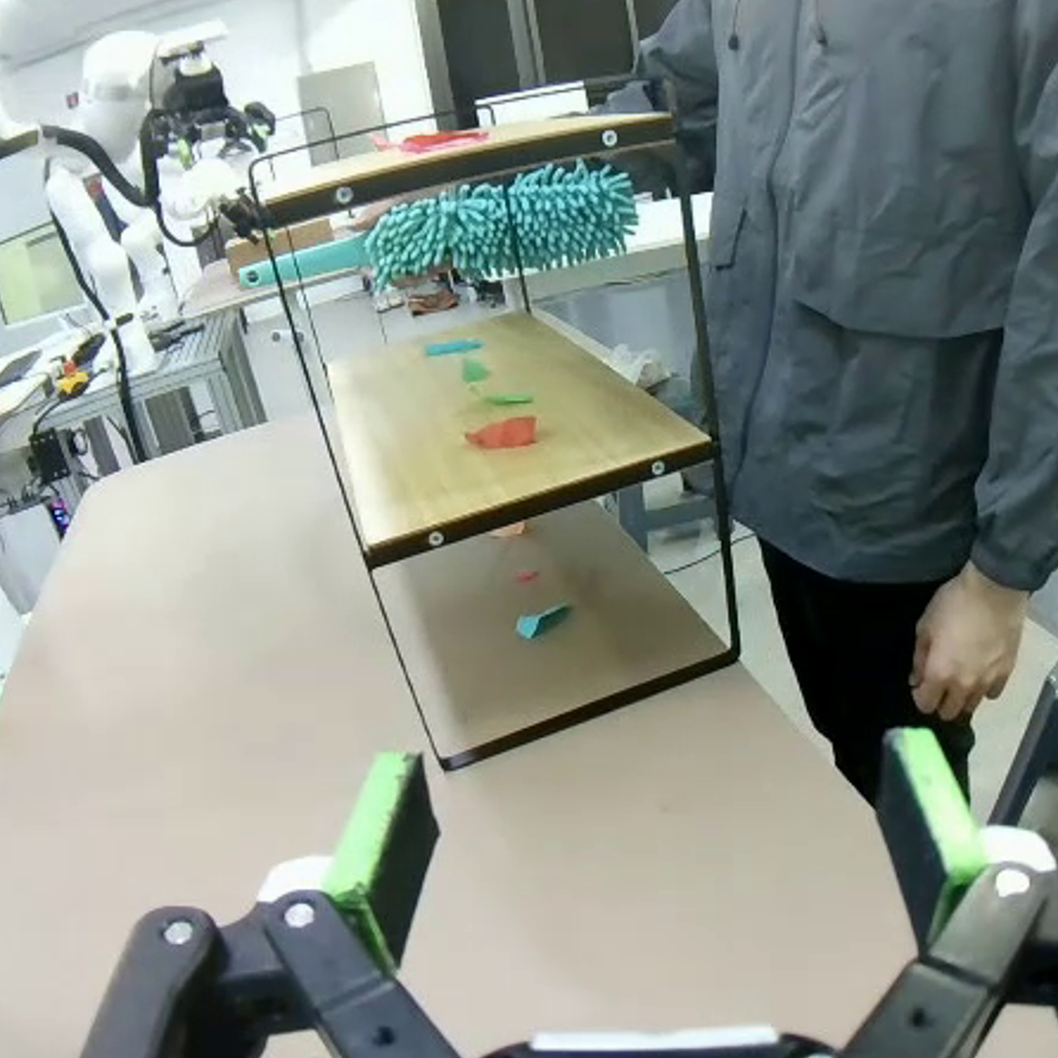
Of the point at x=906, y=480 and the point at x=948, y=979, the point at x=948, y=979 is higher.
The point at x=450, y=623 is 0.0 inches above the table.
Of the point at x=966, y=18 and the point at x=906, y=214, the point at x=906, y=214 is lower.
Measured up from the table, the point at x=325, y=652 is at 0.0 inches.
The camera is 14.3 inches above the table.
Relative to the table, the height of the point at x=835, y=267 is 8.5 inches.
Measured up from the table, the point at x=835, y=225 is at 9.7 inches.
